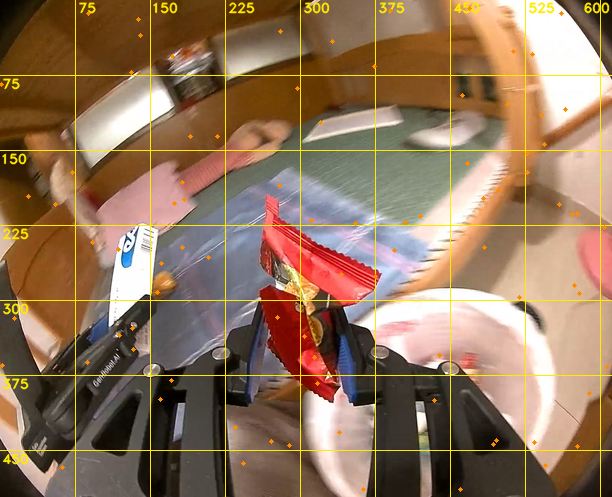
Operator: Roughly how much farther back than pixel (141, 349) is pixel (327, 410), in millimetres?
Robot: 81
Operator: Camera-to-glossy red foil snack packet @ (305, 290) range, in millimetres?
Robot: 98
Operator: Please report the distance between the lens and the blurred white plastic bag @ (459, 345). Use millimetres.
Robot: 279
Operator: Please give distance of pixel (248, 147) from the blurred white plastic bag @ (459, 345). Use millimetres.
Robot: 1257
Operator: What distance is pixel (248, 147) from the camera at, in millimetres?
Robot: 1180
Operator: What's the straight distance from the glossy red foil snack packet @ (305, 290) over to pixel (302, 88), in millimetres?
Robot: 1855
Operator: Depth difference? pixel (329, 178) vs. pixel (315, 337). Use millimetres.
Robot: 624
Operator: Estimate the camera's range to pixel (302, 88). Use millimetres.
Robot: 1496
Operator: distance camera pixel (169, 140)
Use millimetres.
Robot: 1243
